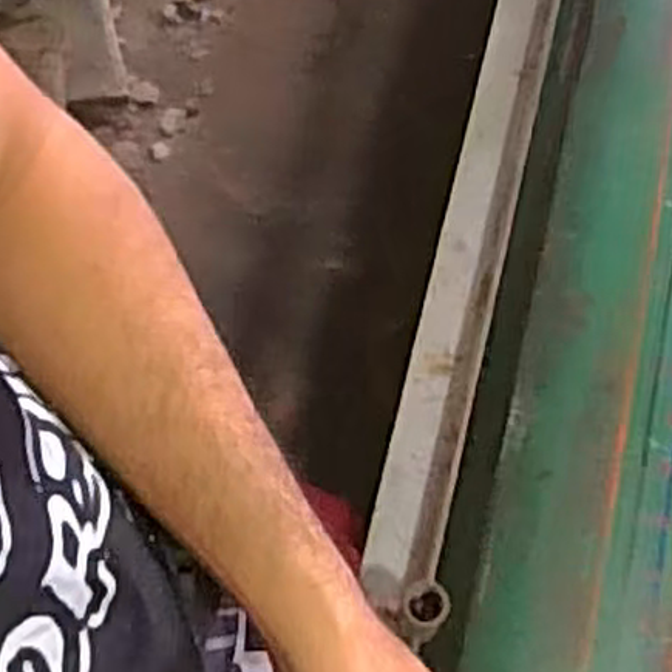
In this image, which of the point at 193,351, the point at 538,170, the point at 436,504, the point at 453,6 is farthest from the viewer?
the point at 453,6

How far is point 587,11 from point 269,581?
47.3cm

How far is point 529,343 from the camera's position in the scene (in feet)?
2.03

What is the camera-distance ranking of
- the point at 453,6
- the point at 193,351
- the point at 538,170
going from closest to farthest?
1. the point at 193,351
2. the point at 538,170
3. the point at 453,6

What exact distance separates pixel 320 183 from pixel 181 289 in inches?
47.17

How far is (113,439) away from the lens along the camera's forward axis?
42.5cm

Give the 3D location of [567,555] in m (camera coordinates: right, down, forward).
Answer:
(0.126, 0.119, 0.579)

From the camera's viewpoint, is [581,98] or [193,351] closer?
[193,351]

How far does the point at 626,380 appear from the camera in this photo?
23.76 inches

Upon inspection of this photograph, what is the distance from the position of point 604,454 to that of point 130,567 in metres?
0.30

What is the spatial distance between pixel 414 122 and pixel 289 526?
4.148 ft

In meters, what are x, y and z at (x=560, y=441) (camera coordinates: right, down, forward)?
(0.127, 0.059, 0.598)

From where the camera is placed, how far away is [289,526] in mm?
416

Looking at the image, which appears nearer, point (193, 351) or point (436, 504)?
point (193, 351)

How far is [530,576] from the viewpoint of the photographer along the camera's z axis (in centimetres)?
57.9

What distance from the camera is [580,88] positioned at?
2.237ft

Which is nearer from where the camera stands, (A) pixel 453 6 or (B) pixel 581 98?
(B) pixel 581 98

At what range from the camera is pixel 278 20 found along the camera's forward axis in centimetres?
168.8

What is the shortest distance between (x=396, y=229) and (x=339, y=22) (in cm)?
37.8

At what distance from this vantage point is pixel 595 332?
616mm

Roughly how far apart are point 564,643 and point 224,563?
22.9 centimetres

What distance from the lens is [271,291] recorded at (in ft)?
5.13

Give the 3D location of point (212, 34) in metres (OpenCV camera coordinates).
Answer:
(-0.201, -0.493, 1.700)
